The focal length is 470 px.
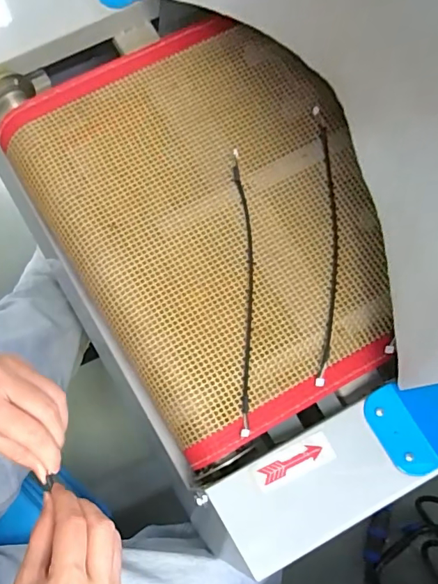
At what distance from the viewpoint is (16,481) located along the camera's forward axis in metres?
0.47

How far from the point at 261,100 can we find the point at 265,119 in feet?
0.08

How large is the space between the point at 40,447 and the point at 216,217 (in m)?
0.30

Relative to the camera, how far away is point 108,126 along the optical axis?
1.646 ft

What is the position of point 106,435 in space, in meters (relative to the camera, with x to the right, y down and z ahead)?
(-0.257, 0.330, 0.990)

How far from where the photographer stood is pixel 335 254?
1.642 feet

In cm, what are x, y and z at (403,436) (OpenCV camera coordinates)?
(15.0, 12.8, 41.5)

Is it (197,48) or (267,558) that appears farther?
(197,48)

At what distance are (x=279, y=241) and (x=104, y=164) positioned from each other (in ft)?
0.62

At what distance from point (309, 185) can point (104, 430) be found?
71.0 cm

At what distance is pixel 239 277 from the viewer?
467 mm

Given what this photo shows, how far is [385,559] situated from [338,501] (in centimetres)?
77.6

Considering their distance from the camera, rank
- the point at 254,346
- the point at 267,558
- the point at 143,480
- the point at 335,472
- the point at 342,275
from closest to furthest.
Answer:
the point at 267,558, the point at 335,472, the point at 254,346, the point at 342,275, the point at 143,480

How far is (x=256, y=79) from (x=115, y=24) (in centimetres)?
15.9

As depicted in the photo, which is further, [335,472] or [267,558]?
[335,472]

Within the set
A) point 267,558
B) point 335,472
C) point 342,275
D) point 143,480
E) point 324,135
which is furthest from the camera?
point 143,480

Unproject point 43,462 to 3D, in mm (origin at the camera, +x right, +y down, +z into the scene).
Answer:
(-110, 106, 261)

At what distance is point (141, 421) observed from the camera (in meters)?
0.99

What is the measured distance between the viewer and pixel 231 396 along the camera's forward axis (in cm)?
41.4

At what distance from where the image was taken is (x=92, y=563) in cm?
22.2

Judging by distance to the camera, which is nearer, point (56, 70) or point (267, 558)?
point (267, 558)

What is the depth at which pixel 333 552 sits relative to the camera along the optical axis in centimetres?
100.9

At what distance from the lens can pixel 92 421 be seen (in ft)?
3.28
